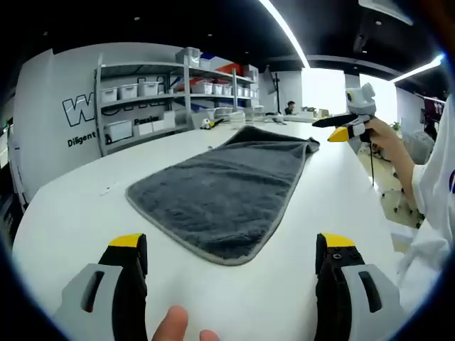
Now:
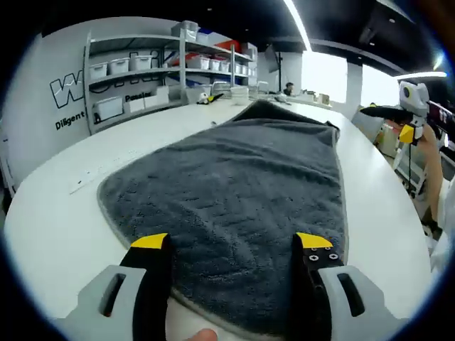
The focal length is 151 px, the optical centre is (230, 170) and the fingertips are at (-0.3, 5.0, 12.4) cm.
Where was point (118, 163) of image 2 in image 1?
[138, 175]
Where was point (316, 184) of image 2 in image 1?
[269, 185]
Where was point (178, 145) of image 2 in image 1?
[181, 164]
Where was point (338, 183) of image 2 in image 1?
[290, 184]
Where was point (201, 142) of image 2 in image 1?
[197, 162]
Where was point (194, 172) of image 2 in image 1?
[190, 180]
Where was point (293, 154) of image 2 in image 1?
[262, 167]
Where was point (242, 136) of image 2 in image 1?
[228, 157]
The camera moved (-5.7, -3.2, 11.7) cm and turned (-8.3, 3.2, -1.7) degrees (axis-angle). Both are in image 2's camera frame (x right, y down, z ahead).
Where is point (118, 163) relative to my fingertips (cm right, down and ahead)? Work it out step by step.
In image 1: (138, 175)
Lens distortion: too large to triangulate
Estimated depth ≈ 24.8 cm
Right of the camera ≈ -23.1 cm
Down from the camera ≈ -1.4 cm
From the fingertips = (right, down, depth) - fingertips = (-23.1, -1.4, 24.8) - (-0.3, 5.0, 12.4) = (-22.8, -6.4, 12.4) cm
Between the fingers? no
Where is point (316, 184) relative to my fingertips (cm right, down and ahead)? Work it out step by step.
In image 1: (269, 185)
Lens distortion: too large to triangulate
Estimated depth ≈ 18.5 cm
Right of the camera ≈ 12.0 cm
Down from the camera ≈ 1.9 cm
From the fingertips = (right, down, depth) - fingertips = (12.0, 1.9, 18.5) - (-0.3, 5.0, 12.4) = (12.3, -3.1, 6.1) cm
Between the fingers? no
